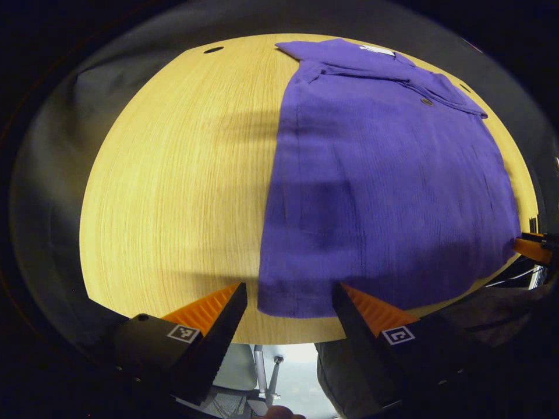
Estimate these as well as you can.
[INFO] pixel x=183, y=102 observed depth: 0.220 m.
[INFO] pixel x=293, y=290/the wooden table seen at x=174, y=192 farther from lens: The wooden table seen at x=174, y=192.
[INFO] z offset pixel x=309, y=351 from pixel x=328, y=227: 0.510 m.
